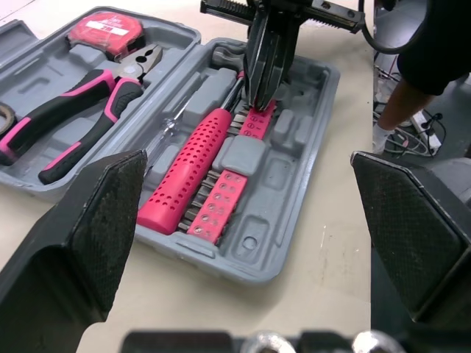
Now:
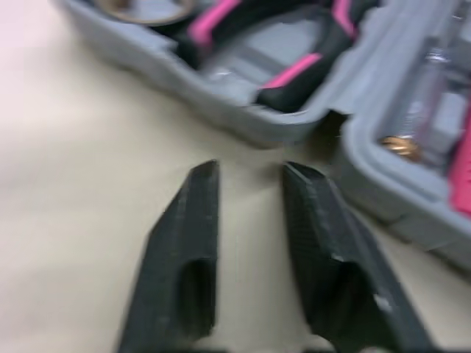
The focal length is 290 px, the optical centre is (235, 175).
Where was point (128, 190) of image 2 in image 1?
out of view
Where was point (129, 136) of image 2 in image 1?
out of view
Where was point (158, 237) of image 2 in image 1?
on the gripper
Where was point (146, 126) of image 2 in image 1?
out of view
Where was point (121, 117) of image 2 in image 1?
out of view
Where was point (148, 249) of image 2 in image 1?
on the gripper
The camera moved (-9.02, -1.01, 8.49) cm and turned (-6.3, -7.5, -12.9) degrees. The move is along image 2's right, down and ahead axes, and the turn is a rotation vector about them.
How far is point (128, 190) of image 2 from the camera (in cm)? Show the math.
In image 1: out of view, so can't triangulate
Estimated depth ~ 9.3 cm
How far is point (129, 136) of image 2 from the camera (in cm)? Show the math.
In image 1: out of view, so can't triangulate
Estimated depth ~ 10.3 cm
